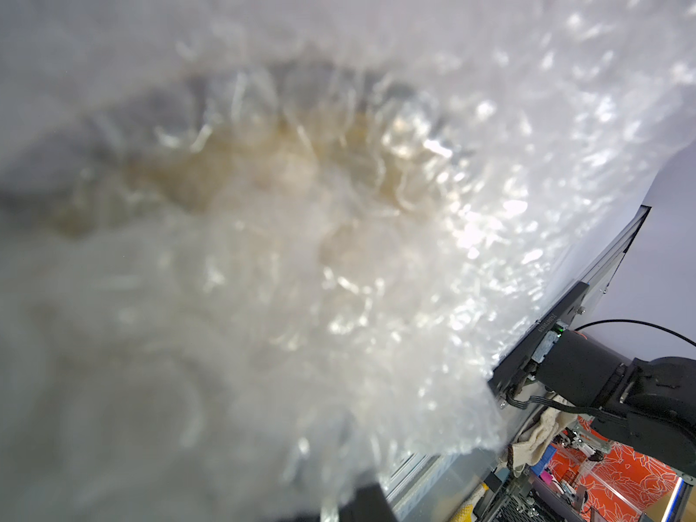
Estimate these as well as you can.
Please report the distance between the lens and the black plate at x=547, y=323. A rough figure will do. Tell me briefly.
The camera sees the black plate at x=547, y=323 at a depth of 32 centimetres.
Please report the distance between the lens and pixel x=534, y=346. A rough figure will do. Tell me briefly.
The camera sees pixel x=534, y=346 at a depth of 31 centimetres.
Please report the distance between the lens and pixel x=626, y=380. A rough figure will do. Tell me briefly.
The camera sees pixel x=626, y=380 at a depth of 29 centimetres.
Please report the distance between the lens and pixel x=360, y=421. A rough figure will do. Tell me briefly.
The camera sees pixel x=360, y=421 at a depth of 9 centimetres.
